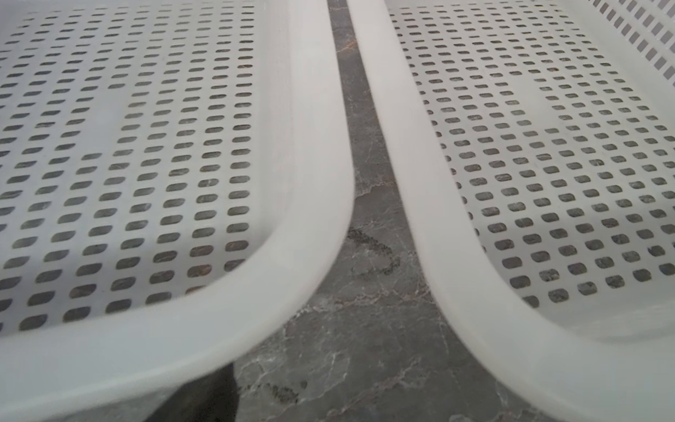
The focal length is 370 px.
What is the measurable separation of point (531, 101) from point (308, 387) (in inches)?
8.28

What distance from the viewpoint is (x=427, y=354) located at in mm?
163

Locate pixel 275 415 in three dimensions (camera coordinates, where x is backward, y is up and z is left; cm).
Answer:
(-15.9, -7.3, 2.2)

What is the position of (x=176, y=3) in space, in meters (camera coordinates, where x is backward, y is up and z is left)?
(-0.307, 0.160, 0.129)

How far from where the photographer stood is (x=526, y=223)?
186 millimetres

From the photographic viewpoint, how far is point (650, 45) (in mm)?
226

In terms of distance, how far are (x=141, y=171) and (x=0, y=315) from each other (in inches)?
3.01

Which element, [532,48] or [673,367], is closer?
[673,367]

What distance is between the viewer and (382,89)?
98 millimetres

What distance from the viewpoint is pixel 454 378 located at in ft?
0.515

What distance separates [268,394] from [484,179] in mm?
144

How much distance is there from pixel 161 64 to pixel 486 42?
0.240 metres

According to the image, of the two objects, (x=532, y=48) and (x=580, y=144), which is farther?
(x=532, y=48)

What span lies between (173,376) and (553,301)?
16.2 centimetres

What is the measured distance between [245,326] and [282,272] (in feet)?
0.034

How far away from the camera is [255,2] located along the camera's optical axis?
302 mm

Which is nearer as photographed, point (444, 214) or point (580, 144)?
point (444, 214)

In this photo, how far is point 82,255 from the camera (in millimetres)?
194

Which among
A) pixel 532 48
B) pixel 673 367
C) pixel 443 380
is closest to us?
pixel 673 367

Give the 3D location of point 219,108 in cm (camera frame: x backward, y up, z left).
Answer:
(-23.9, 6.1, 7.2)

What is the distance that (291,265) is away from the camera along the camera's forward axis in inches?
2.94

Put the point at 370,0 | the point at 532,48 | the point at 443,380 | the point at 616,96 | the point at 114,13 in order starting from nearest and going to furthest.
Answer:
the point at 370,0, the point at 443,380, the point at 616,96, the point at 532,48, the point at 114,13

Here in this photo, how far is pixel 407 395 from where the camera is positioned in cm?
15.6
